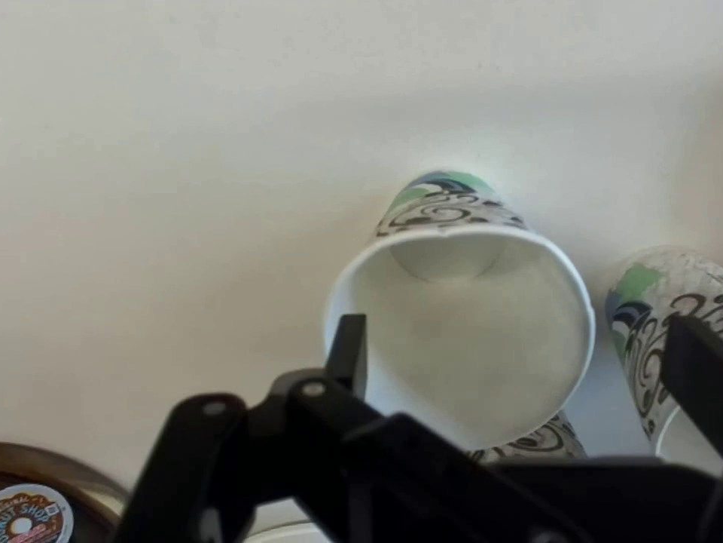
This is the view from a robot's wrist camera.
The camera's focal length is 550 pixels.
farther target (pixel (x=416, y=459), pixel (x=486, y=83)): pixel (x=486, y=83)
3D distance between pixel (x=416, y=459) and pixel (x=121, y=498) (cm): 35.3
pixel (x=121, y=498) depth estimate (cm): 37.5
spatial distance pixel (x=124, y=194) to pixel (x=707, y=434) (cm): 27.3
